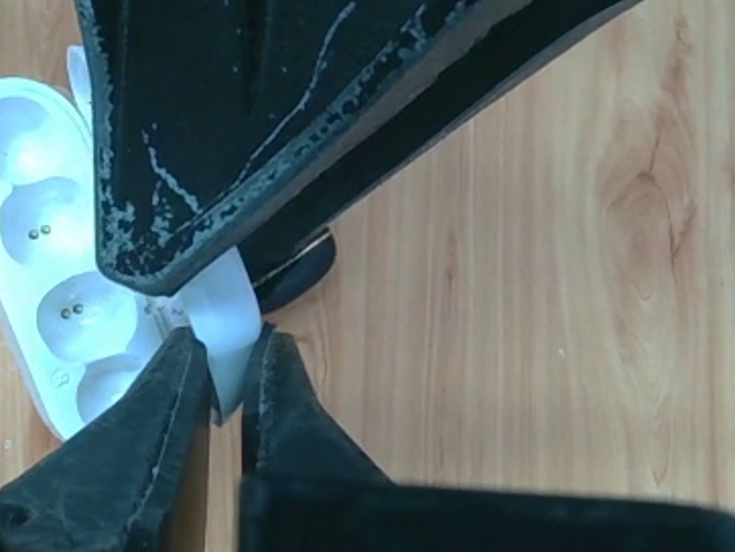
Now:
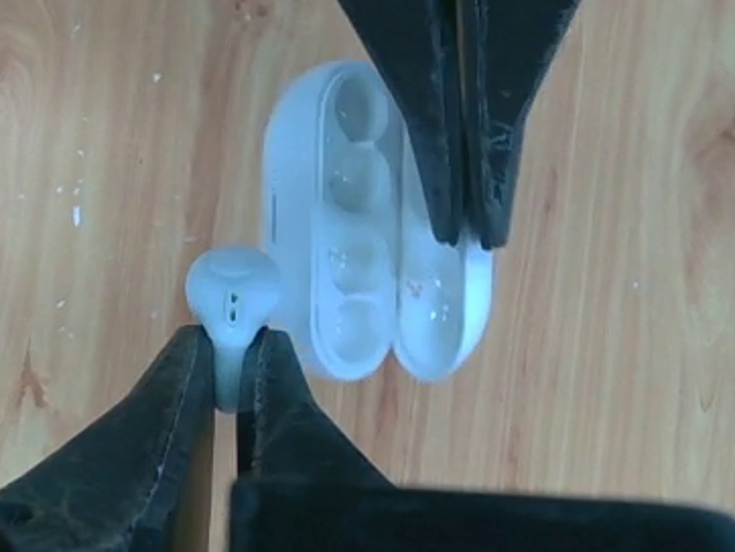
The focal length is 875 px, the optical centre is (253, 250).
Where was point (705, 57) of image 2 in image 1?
[610, 96]
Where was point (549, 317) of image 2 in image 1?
[465, 398]
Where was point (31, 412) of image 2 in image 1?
out of view
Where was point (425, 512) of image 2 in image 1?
on the gripper
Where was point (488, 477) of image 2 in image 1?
out of view
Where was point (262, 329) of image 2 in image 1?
on the gripper
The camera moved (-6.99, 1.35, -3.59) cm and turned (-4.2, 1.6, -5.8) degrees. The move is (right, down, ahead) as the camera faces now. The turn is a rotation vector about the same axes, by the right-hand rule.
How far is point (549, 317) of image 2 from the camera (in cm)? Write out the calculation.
In image 1: (465, 398)
Lens distortion: small
Corrected for the turn = (465, 398) rotated by (4.2, -1.6, 5.8) degrees = (425, 351)
Parallax in x = 425 - 549 = -124 px
Pixels from centre = 425 - 253 = 172 px
Depth = (focal length · move right - pixels from centre · move ahead) / parallax = (875 · (-6.99) - 172 · (-3.59)) / (-124) = (-6116.25 - (-617.48)) / (-124) = -5498.77 / (-124) = 44.3 cm
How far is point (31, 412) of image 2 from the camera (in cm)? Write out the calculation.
In image 1: out of view, so can't triangulate
Depth by eye ≈ 36.8 cm
